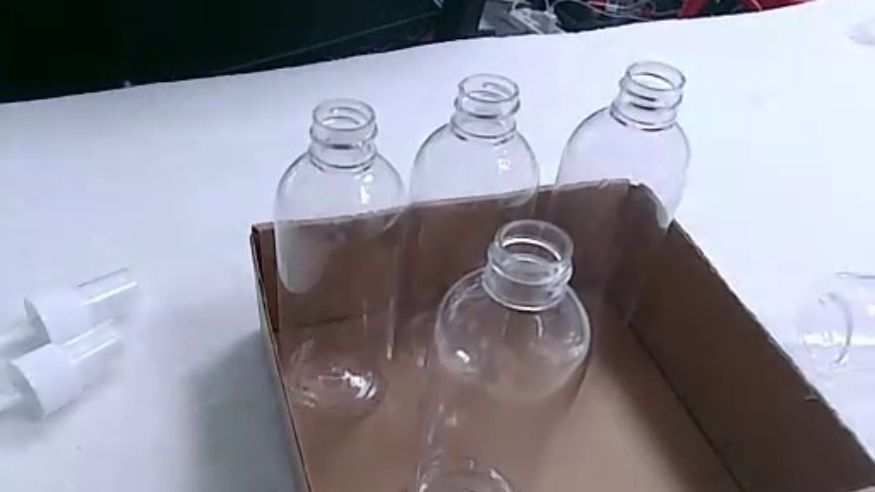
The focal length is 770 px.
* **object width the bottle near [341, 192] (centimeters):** 4.7
